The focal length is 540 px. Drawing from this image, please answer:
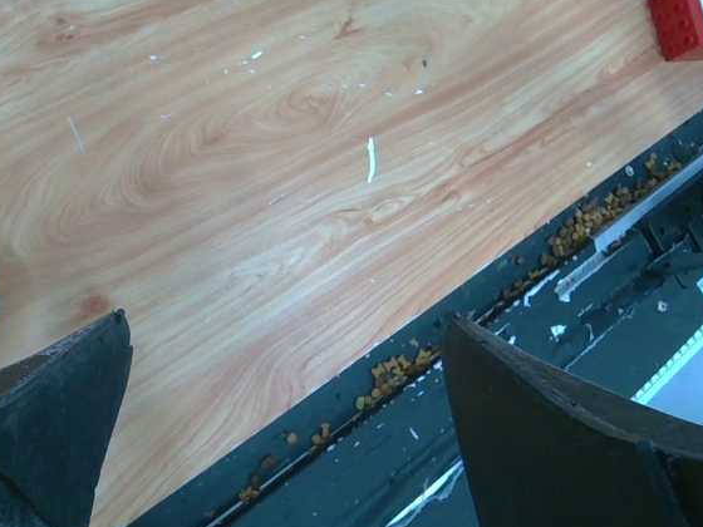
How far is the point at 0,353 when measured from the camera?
275 millimetres

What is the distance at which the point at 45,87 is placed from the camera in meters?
0.304

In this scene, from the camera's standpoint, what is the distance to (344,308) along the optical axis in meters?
0.363

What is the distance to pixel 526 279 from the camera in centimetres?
45.5

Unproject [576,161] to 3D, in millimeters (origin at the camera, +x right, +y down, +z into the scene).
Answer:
(185, -85, 470)

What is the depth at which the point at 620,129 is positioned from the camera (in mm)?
498

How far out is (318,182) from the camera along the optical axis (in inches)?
14.53

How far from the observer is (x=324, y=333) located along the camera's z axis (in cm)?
35.5

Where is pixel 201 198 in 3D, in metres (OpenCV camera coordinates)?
(-0.095, -0.041, 0.334)

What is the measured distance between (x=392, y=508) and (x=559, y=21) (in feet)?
1.378

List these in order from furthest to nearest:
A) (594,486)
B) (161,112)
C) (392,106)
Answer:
(392,106) > (161,112) > (594,486)

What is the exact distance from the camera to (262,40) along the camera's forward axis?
36.8cm

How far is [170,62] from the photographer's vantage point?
339 mm

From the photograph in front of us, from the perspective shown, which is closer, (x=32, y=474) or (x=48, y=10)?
(x=32, y=474)

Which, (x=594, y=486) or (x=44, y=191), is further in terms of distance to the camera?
(x=44, y=191)

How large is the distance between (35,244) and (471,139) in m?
0.315

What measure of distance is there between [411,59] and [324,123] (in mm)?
94

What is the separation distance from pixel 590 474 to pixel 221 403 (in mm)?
269

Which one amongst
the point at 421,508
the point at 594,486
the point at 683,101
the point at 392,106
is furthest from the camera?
the point at 683,101

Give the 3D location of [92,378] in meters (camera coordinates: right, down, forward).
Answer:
(-0.057, 0.025, 0.113)

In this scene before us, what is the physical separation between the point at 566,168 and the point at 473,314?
0.480ft

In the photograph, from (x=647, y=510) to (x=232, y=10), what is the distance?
0.375 m

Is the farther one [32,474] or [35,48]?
[35,48]
